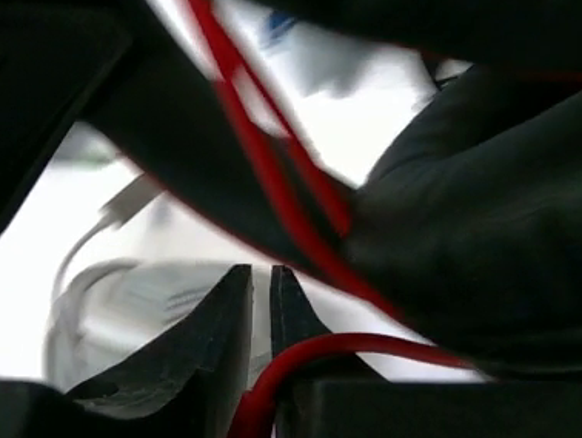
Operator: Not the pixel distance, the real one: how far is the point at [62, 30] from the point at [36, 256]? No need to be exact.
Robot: 0.36 m
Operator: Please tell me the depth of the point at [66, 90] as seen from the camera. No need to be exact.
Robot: 0.16 m
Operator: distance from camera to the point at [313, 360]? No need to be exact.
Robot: 0.09 m
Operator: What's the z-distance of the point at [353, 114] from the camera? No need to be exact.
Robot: 0.32 m
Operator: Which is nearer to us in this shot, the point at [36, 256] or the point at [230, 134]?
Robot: The point at [230, 134]
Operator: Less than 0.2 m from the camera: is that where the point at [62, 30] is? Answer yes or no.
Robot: Yes
